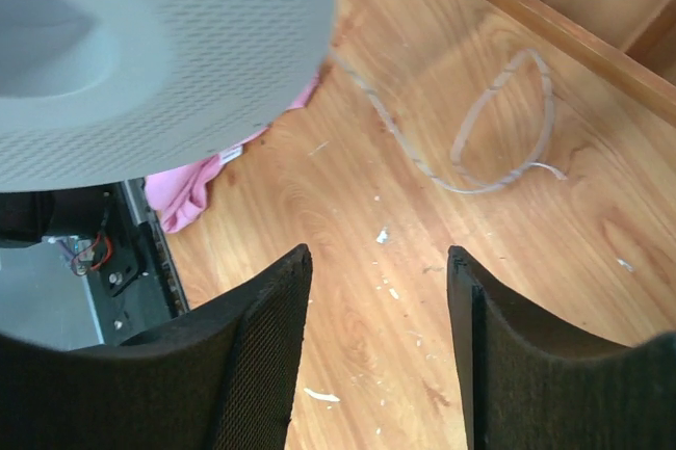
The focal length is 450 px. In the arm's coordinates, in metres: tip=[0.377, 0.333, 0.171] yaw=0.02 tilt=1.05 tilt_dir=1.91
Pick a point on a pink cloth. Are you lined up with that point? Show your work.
Pink cloth: at (177, 185)
Where the gripper would land if lowered vertically: (507, 251)
Offset right in the image ~ -0.307 m
Offset up in the image ~ 0.060 m
Image right, in the arm's axes = (cos(yaw), sin(yaw)) = (cos(0.02), sin(0.02)) = (1.000, 0.020)
Image up, in the arm's axes = (-sin(yaw), cos(yaw)) = (-0.020, 1.000)
Move = offset right * image right + offset up * image up = -0.307 * (1.000, 0.020) + 0.060 * (-0.020, 1.000) = (-0.308, 0.054) m
Target = tip + move = (0.377, 0.333) + (-0.308, 0.054) = (0.069, 0.387) m
Distance to move = sqrt((-0.308)**2 + 0.054**2) = 0.313 m
Lined up (within 0.02 m)? 0.313 >= 0.02, so no
